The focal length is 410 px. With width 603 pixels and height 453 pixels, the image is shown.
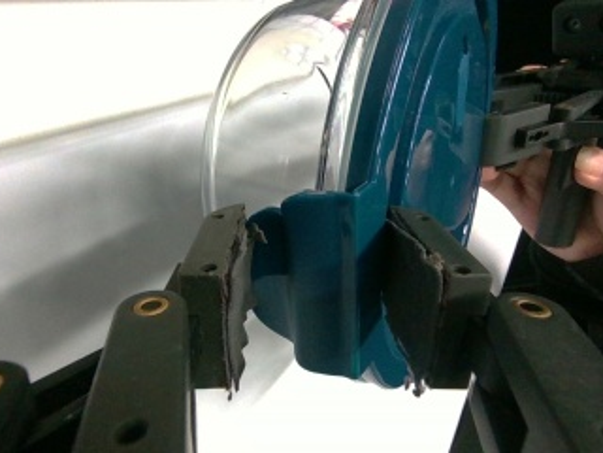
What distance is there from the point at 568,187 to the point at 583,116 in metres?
0.067

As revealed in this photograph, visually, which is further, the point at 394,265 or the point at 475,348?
the point at 394,265

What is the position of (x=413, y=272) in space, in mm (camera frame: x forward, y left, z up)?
(85, -23, -9)

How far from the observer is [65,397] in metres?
0.061

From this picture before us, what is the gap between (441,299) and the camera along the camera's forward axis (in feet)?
0.240

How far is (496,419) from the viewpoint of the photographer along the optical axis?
6.3cm

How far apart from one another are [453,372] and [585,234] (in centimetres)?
25.6

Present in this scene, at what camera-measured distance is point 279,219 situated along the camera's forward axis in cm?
9.8

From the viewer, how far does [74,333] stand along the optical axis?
0.162m

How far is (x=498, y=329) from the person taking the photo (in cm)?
6.7

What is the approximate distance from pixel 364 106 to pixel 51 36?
0.662 feet

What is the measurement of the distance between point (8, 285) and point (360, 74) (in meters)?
0.155

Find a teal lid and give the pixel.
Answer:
[424,142]

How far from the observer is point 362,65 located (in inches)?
3.74

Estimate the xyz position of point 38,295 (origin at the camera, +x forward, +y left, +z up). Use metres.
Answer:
(0.161, 0.108, -0.028)

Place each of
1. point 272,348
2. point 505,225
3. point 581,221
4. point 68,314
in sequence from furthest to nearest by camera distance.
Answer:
point 505,225
point 581,221
point 272,348
point 68,314

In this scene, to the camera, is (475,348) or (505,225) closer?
(475,348)

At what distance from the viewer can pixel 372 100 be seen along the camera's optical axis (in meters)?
0.094
